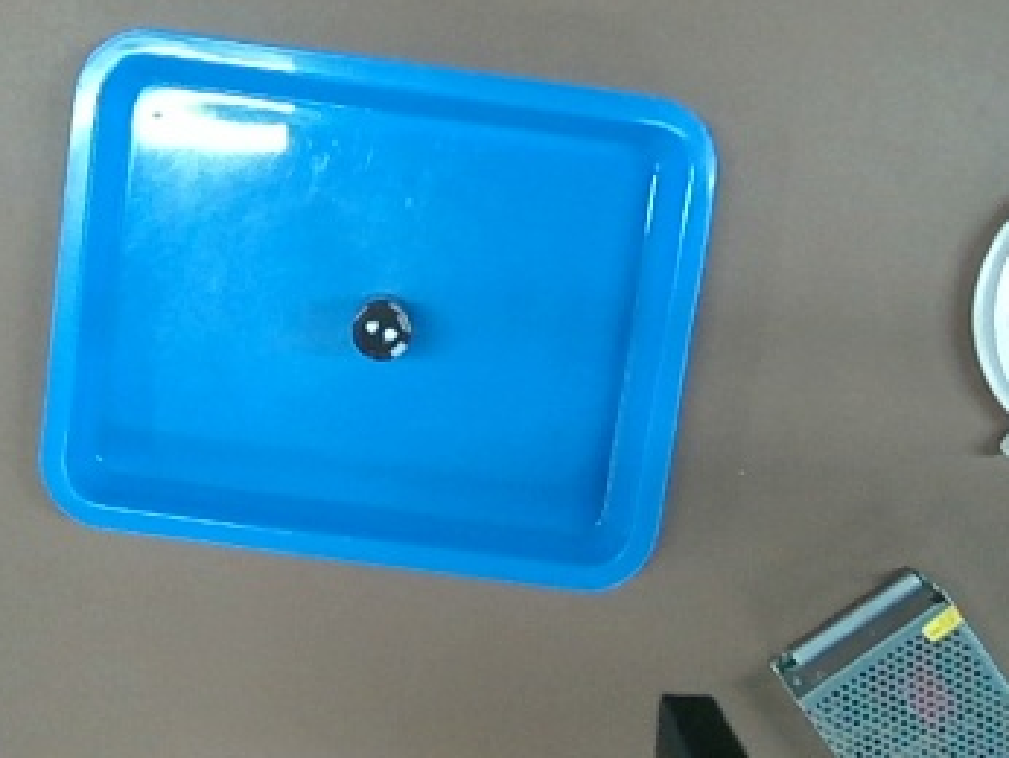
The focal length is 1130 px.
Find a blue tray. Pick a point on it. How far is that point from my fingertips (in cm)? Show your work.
Where the fingertips would meet: at (323, 754), depth ≈ 16.4 cm
Blue tray: at (258, 190), depth ≈ 61.1 cm
Forward = object depth - fingertip depth = 61.1 - 16.4 = 44.7 cm
Right of the fingertips ≈ -6.3 cm
Down from the fingertips ≈ -13.6 cm
Straight-line distance = sqrt(forward^2 + right^2 + down^2) = sqrt(44.7^2 + (-6.3)^2 + (-13.6)^2) = 47.1 cm
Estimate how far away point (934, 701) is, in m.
0.611
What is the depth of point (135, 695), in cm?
64.4
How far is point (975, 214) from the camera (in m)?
0.619
